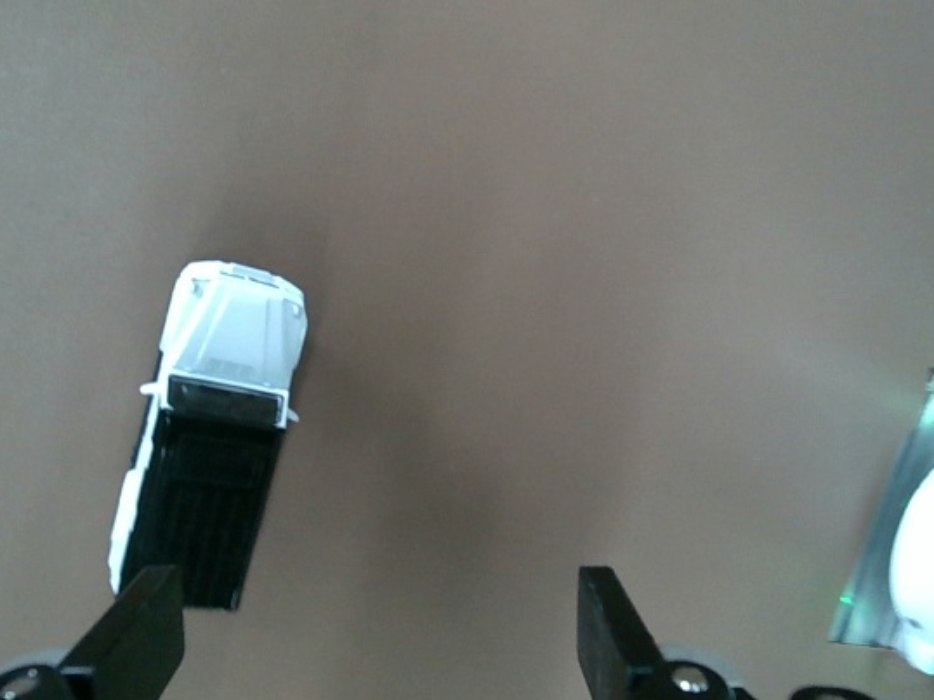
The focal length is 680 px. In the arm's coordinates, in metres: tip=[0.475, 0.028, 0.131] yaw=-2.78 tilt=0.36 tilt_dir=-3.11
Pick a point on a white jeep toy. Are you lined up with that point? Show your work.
White jeep toy: at (214, 421)
Where the gripper would land: (294, 413)
Offset right in the image ≈ -0.034 m
Offset up in the image ≈ 0.017 m
Image right, in the arm's axes = (cos(yaw), sin(yaw)) = (cos(-2.78), sin(-2.78)) = (-0.935, -0.354)
Image up, in the arm's axes = (-sin(yaw), cos(yaw)) = (0.354, -0.935)
Move = offset right × image right + offset up × image up = -0.034 × (-0.935, -0.354) + 0.017 × (0.354, -0.935) = (0.038, -0.004) m
New position = tip + move = (0.475, 0.028) + (0.038, -0.004) = (0.513, 0.024) m
Distance to move = √(0.038² + (-0.004)²) = 0.038 m
Lined up (within 0.02 m)? 0.038 ≥ 0.02, so no
